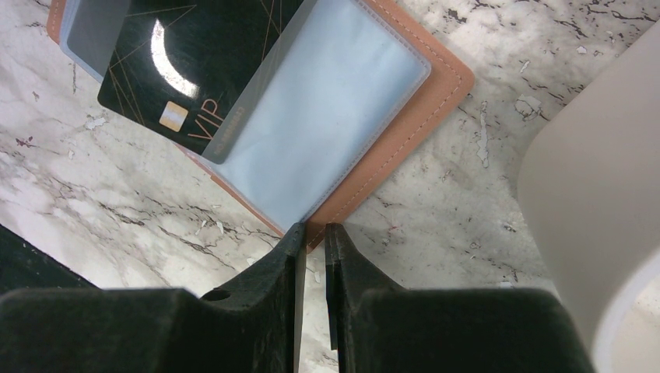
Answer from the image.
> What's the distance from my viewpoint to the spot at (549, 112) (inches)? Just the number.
4
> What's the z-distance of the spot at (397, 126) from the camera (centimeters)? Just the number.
13
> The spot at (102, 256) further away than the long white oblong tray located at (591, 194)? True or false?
true
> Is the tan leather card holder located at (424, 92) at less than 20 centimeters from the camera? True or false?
true
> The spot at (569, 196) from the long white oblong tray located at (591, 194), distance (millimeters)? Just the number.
8
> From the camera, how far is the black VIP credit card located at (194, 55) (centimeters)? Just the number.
13
